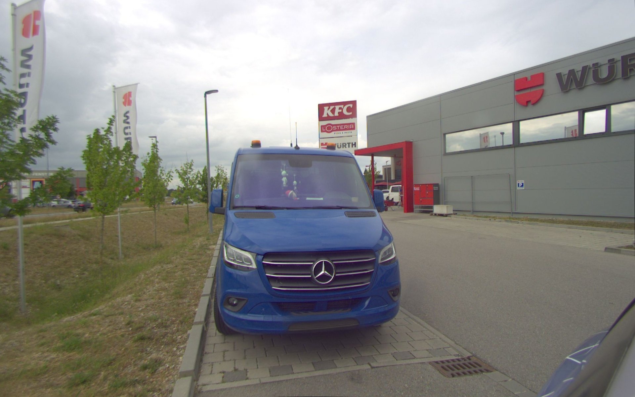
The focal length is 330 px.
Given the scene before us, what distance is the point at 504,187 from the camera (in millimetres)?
16139

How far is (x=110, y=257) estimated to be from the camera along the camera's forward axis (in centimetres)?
1528

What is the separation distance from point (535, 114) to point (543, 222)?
18.2 ft

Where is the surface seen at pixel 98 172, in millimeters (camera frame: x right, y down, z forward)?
(-7676, -772, 11744)

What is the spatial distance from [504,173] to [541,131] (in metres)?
2.39

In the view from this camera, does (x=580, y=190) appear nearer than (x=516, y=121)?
Yes

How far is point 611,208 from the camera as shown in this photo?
42.0ft

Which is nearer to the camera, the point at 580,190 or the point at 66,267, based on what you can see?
the point at 66,267

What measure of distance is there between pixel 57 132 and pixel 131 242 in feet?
44.7

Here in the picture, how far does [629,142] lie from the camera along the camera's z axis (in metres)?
12.3

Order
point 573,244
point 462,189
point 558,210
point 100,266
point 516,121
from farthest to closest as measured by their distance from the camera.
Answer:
point 462,189
point 516,121
point 558,210
point 100,266
point 573,244

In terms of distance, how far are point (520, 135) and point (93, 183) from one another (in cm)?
1806

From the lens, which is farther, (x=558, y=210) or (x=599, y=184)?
(x=558, y=210)

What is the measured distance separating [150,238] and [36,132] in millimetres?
16539

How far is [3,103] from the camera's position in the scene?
627cm

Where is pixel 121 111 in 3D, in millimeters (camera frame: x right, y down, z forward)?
(-9014, -3733, 15409)

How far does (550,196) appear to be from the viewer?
14.5 m

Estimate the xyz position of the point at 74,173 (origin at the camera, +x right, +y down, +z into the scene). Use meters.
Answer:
(-4.97, -0.42, 6.84)

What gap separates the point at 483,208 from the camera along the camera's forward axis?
17011 millimetres

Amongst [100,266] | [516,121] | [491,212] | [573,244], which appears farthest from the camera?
[491,212]

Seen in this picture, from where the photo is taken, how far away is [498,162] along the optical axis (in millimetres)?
16297

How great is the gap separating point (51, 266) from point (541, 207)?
793 inches

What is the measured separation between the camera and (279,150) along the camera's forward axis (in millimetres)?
4459
